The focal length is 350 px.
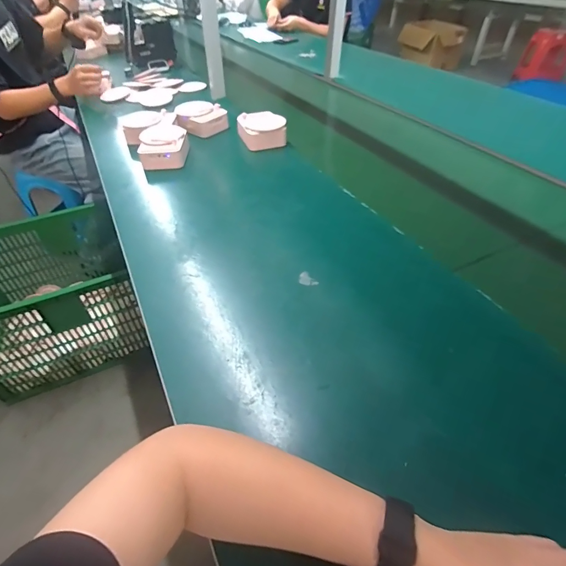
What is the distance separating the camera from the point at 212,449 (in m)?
0.314

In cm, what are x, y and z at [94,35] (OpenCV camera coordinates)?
(-71.6, -93.5, 129.5)

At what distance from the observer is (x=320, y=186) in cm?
73.7

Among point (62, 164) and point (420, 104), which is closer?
point (62, 164)

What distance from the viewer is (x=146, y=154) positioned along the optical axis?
780mm

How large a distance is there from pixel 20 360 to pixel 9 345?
0.081 metres

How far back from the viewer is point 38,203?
164.8cm

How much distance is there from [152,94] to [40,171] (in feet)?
1.915

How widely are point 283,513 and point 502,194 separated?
4.845ft

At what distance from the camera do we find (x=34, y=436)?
1.138m

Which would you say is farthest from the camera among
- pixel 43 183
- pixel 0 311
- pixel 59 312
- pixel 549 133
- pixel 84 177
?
pixel 43 183

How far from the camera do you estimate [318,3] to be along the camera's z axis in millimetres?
2043

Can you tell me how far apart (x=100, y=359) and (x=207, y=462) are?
1115mm

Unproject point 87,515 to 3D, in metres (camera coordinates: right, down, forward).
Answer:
(-0.130, 0.153, 0.225)

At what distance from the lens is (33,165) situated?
1349mm

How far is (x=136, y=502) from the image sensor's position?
244 millimetres

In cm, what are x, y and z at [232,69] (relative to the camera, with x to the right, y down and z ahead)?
(-33.4, -139.7, 228.7)

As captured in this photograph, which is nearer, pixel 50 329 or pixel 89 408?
pixel 50 329

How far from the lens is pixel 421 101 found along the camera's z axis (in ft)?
5.309

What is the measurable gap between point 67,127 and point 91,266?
22.91 inches

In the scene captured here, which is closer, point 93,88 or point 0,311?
point 0,311

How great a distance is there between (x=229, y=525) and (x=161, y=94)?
131.5 cm

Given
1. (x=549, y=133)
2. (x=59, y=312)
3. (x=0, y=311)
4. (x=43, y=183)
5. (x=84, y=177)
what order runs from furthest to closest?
(x=43, y=183)
(x=84, y=177)
(x=549, y=133)
(x=59, y=312)
(x=0, y=311)
